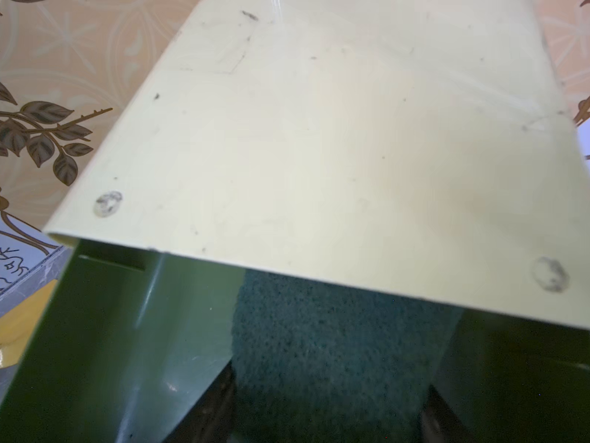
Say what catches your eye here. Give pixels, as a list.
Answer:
- yellow trowel (4,337)

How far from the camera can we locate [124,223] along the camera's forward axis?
0.082 metres

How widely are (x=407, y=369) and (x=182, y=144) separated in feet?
0.330

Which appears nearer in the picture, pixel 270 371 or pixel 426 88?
pixel 270 371

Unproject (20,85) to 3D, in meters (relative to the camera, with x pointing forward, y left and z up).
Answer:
(0.301, 0.299, 0.138)

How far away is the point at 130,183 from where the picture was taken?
8.9cm

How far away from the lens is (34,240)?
38.9cm

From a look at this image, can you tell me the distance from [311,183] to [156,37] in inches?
15.98

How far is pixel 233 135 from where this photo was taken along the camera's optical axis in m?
0.094

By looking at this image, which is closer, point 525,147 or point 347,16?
point 525,147

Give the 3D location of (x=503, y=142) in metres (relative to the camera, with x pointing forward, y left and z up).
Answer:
(0.083, -0.075, 0.027)

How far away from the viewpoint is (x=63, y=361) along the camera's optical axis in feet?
0.352

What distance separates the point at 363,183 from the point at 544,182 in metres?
0.059

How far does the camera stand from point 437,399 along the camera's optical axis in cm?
6.6

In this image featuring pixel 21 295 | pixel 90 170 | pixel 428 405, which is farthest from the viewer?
pixel 21 295

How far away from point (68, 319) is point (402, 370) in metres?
0.127

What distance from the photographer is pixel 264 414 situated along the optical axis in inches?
2.77

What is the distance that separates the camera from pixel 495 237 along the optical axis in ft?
0.222
